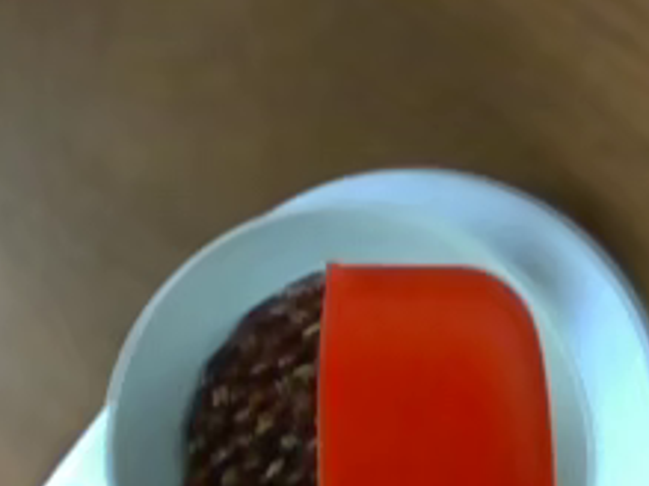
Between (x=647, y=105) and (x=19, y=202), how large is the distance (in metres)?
0.216

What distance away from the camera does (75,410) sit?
0.333 meters

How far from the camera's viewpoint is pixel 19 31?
1.161ft

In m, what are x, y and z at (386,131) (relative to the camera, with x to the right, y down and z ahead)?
(0.021, -0.036, 0.321)

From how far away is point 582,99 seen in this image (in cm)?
30.9

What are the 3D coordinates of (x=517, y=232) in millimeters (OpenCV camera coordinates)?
(54, -3, 270)

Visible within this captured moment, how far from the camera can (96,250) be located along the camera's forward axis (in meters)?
0.338

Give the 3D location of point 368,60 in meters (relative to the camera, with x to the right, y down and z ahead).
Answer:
(0.015, -0.060, 0.326)

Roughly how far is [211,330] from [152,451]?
37 mm

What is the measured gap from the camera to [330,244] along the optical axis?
0.830 ft

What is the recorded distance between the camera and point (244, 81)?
0.334 m

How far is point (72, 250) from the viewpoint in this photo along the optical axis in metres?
0.340

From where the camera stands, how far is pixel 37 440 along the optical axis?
334 millimetres

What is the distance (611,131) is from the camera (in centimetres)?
30.6

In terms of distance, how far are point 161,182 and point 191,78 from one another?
0.122ft
